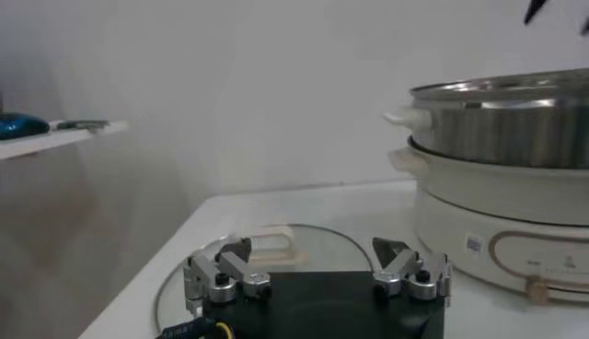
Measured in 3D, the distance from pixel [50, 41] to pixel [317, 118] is 642 millimeters.
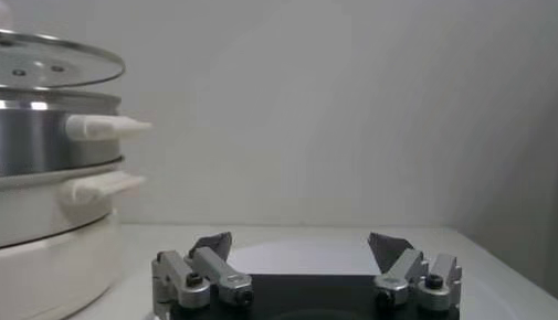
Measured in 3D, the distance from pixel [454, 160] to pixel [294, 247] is 354 millimeters.
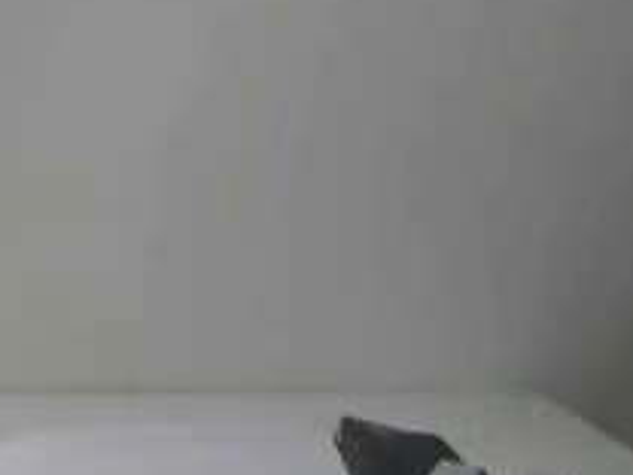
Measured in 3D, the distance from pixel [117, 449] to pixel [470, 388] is 305 millimeters.
